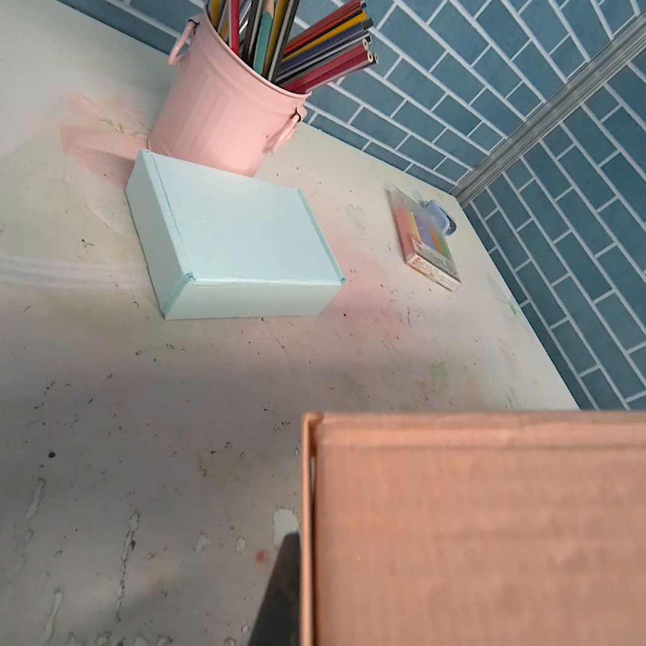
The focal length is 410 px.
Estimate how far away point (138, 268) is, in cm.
29.0
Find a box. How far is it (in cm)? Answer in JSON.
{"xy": [237, 251], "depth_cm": 29.8}
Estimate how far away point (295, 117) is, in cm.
33.6
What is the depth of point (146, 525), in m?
0.213
